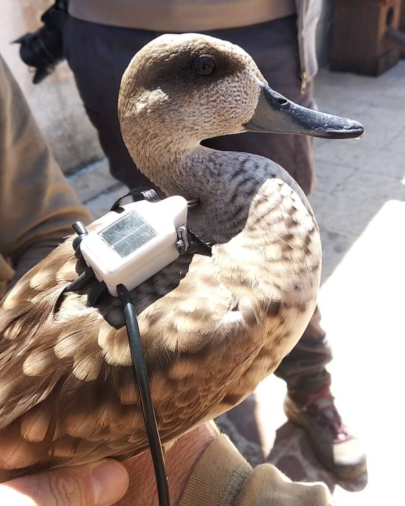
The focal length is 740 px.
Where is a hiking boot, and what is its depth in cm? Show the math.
Location: (326, 432)
Opposite edges: (295, 390), (359, 475)
Size in the image = √((359 − 295)² + (475 − 390)²) = 106 px
Physical size ≈ 21.0 cm
Distance = focal length × physical size ÷ size in the image = 740 × 21.0 ÷ 106 = 146.6 cm
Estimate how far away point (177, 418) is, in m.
0.900
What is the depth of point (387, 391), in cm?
153.4
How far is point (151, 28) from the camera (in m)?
1.288
